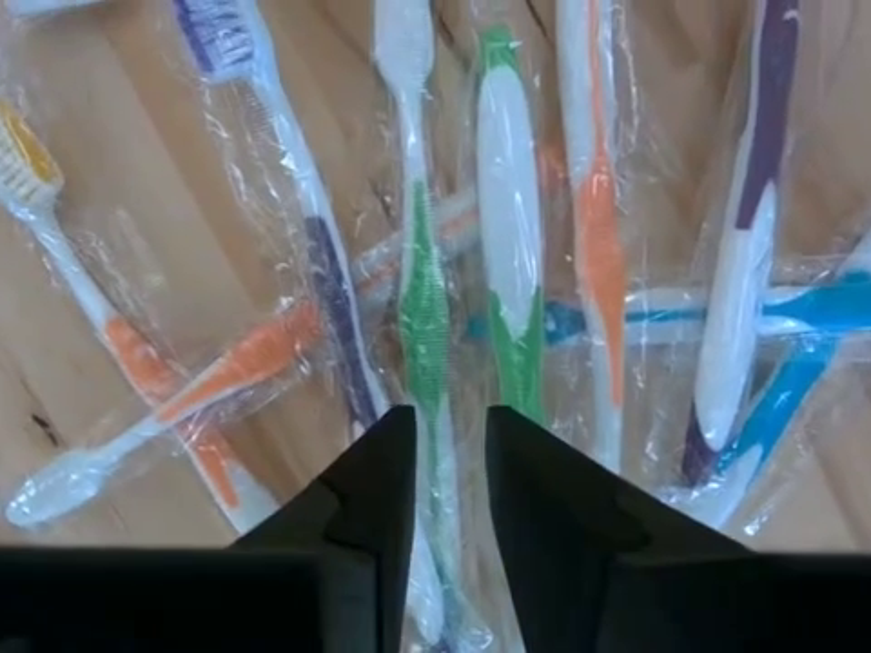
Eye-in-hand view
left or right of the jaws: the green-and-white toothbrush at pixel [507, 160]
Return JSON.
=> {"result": "right"}
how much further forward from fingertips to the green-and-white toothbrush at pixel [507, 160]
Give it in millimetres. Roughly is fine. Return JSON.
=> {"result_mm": 50}
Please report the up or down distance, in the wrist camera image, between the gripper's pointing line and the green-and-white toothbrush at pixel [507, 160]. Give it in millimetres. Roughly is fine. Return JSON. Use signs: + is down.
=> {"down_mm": -44}
